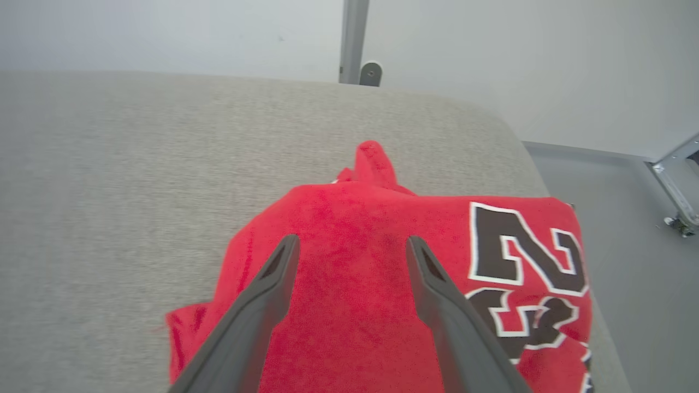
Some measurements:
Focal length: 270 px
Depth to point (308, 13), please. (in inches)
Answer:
Approximately 16.2 inches.
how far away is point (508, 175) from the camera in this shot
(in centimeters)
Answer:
Approximately 26.3 centimeters.
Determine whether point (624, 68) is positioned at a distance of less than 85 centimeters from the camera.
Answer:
Yes.
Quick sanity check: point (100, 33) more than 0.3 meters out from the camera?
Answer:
Yes.
